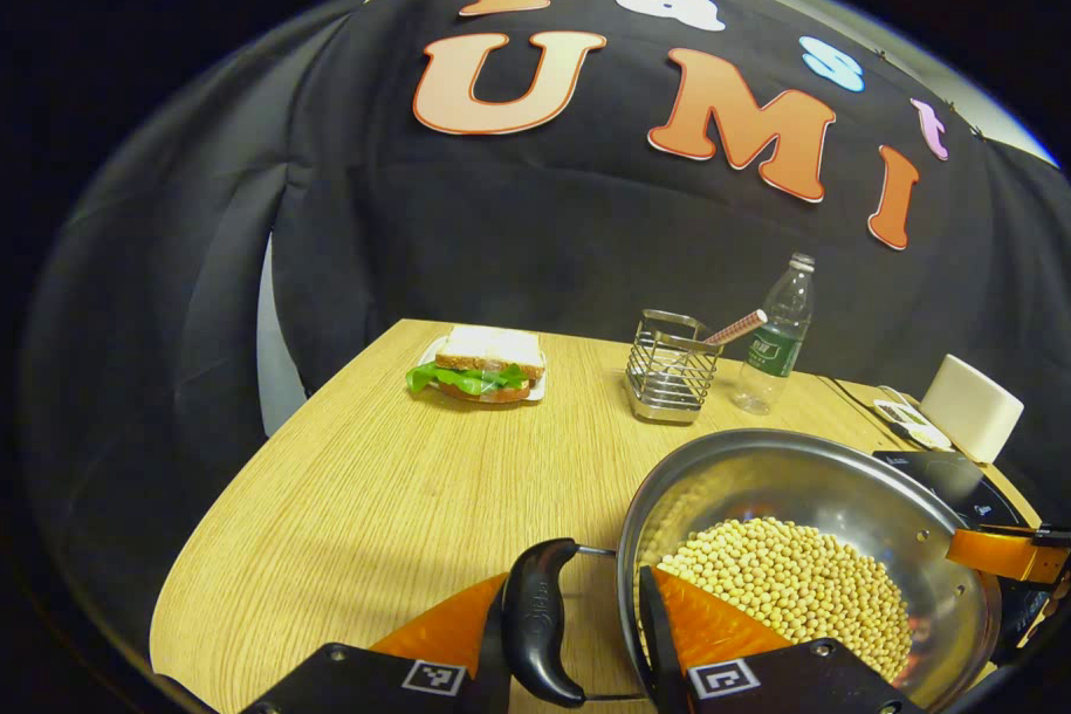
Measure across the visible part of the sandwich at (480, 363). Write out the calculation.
True size ≈ 10.1 cm
Edges: (434, 358), (545, 371)
Size in pixels = √((545 − 434)² + (371 − 358)²) = 112 px
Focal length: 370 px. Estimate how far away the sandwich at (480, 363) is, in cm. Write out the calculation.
Depth = focal length × true size / size in pixels = 370 × 10.1 / 112 = 33.4 cm
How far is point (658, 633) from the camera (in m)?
0.087
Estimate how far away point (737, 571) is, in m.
0.185
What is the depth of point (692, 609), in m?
0.100
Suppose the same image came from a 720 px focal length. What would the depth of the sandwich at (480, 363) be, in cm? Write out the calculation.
Depth = focal length × true size / size in pixels = 720 × 10.1 / 112 = 64.9 cm
